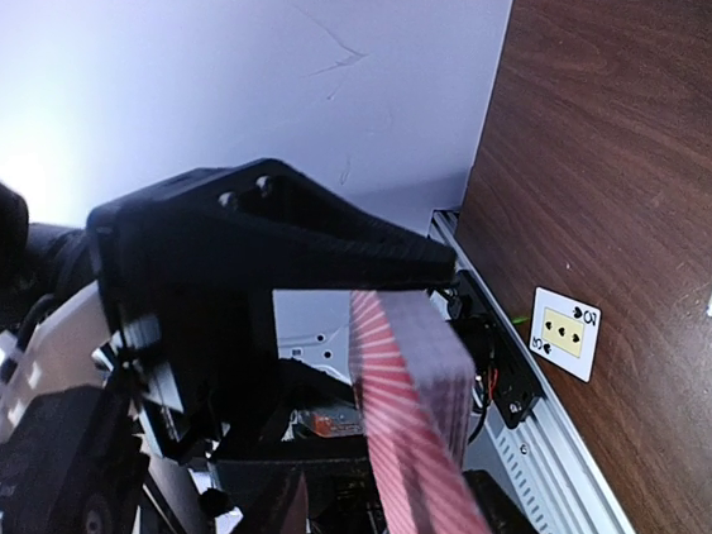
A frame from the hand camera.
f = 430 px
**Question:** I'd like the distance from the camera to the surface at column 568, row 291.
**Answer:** Around 33.8cm

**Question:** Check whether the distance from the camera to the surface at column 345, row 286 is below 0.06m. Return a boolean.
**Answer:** False

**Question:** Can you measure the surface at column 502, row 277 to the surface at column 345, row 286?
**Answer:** Around 37.4cm

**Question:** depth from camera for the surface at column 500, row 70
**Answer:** Around 42.0cm

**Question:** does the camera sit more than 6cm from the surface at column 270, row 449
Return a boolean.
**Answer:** True

